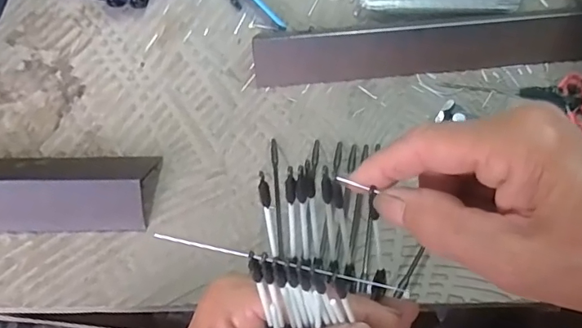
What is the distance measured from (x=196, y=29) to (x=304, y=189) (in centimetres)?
23.5

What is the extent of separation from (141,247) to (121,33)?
173mm

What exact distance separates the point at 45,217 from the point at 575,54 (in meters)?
0.39

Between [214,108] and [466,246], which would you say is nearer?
[466,246]

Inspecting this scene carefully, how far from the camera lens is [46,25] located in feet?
1.38

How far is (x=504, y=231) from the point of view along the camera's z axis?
161mm

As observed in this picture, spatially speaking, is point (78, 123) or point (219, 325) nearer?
point (219, 325)

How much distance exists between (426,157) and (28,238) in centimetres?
27.9

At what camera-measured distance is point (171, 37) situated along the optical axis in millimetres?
402

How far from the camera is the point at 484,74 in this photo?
0.36 metres

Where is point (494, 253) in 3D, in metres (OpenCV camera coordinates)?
(0.068, 0.030, 0.162)

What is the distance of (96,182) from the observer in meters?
0.33

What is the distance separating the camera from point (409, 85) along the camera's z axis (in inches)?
14.14

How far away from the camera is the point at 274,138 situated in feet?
1.16

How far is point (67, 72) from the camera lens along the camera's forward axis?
0.40 m

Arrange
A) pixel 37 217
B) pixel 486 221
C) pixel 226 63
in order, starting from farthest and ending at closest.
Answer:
pixel 226 63, pixel 37 217, pixel 486 221

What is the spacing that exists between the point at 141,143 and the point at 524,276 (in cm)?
28.1

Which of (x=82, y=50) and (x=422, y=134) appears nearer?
(x=422, y=134)

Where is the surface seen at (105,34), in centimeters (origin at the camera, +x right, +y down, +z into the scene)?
(-14.2, -10.2, 41.2)

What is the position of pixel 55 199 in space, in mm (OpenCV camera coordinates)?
(-142, 20, 340)

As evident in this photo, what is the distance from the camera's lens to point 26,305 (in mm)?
334

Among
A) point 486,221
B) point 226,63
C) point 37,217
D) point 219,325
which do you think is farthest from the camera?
point 226,63

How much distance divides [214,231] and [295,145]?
0.08 m
